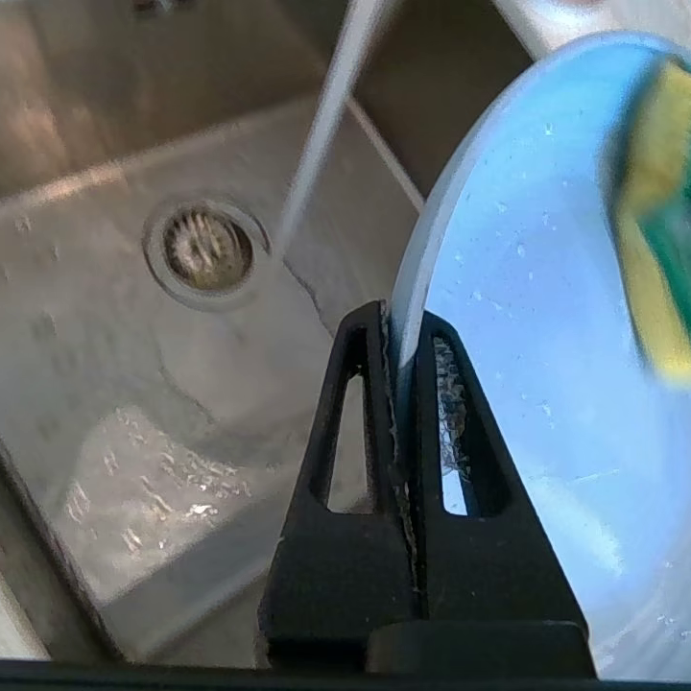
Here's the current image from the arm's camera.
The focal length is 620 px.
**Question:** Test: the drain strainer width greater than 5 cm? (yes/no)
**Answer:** yes

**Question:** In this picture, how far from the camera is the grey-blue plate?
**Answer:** 19.6 cm

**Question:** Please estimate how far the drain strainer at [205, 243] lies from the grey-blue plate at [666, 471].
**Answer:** 44.6 cm

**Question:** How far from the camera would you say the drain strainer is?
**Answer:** 56.2 cm

